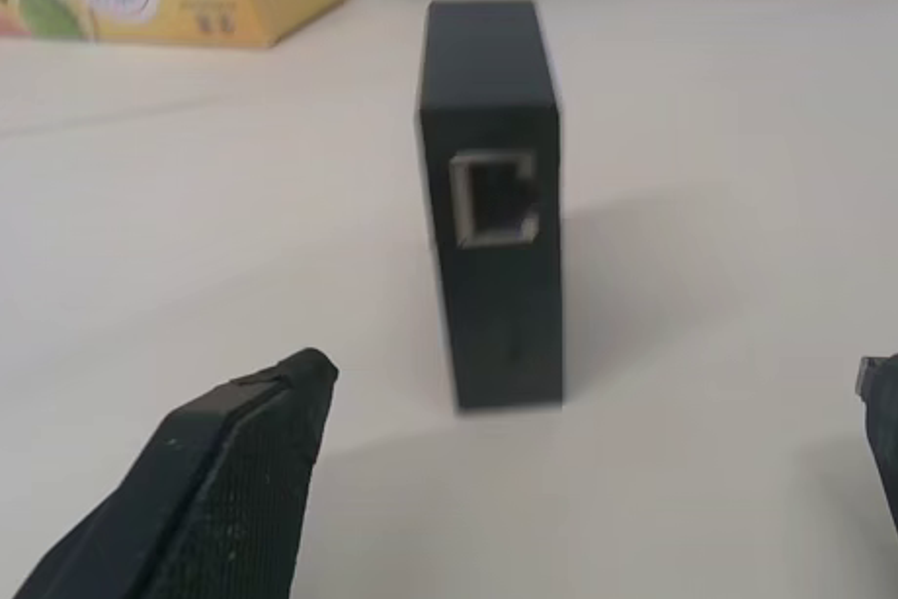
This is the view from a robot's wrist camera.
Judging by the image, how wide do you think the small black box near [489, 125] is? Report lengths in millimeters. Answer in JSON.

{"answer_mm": 19}

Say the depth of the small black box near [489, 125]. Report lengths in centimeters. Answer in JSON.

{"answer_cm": 10.5}

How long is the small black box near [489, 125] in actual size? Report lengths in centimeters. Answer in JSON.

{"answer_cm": 7.0}

